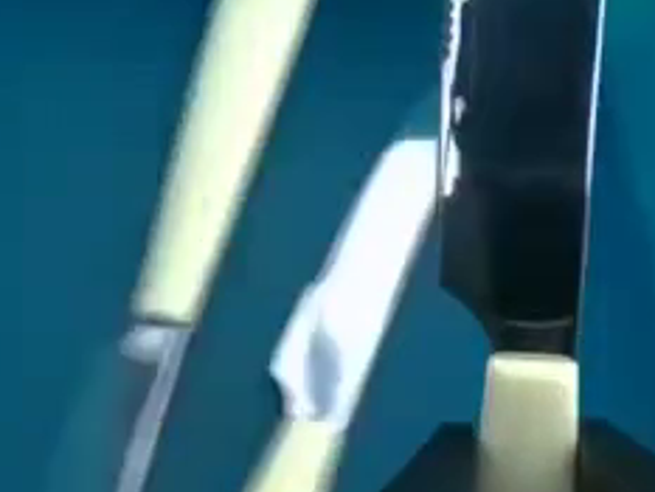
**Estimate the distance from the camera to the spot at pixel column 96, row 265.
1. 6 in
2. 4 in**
1. 6 in

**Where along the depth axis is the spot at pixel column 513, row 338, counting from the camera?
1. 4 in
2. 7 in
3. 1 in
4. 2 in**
1. 4 in

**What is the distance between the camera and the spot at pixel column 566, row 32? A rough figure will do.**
3 in

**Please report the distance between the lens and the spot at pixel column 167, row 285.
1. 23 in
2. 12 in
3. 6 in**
3. 6 in

